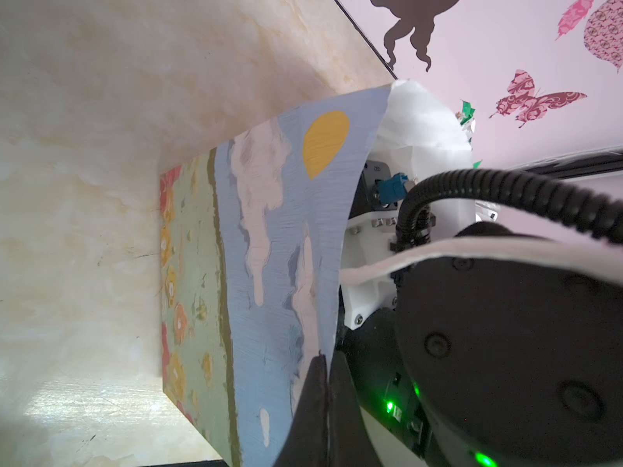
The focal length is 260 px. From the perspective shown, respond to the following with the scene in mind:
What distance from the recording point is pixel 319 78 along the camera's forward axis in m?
0.45

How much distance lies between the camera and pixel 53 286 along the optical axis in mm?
246

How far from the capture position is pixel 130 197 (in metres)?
0.28

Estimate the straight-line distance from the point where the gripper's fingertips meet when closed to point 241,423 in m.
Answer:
0.08

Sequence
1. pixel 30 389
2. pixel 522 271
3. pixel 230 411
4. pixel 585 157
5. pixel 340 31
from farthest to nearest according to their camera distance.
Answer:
1. pixel 585 157
2. pixel 340 31
3. pixel 30 389
4. pixel 230 411
5. pixel 522 271

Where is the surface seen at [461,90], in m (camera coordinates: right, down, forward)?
(0.385, -0.343, 0.640)

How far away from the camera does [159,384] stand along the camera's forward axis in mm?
292

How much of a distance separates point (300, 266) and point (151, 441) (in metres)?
0.30

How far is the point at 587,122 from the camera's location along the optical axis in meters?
0.62

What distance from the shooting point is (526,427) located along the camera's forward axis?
0.170ft

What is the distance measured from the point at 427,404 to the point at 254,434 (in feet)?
0.36

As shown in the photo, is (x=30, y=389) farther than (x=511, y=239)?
Yes

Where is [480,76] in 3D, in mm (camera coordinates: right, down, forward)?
(406, -354, 595)

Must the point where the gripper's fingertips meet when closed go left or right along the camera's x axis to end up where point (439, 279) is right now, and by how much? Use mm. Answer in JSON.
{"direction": "right", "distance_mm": 36}

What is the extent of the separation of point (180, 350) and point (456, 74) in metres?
0.75

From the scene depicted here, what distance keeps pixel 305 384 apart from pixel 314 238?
0.05 meters

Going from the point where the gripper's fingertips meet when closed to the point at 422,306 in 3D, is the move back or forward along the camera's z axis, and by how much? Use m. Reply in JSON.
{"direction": "back", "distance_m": 0.019}

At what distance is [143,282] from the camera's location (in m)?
0.28

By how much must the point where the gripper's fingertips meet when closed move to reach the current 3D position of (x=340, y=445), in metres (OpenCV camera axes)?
(0.002, -0.003, -0.037)

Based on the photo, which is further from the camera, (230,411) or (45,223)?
(45,223)

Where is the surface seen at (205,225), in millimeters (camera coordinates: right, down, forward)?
(-77, -6, 194)

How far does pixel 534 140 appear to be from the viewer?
0.72m

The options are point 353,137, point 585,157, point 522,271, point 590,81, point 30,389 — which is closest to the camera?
point 522,271

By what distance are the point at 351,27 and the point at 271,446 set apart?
0.62 meters

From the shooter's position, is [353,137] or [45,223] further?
[45,223]

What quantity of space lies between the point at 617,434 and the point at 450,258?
0.05m

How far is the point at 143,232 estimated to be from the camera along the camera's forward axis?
28.7 centimetres
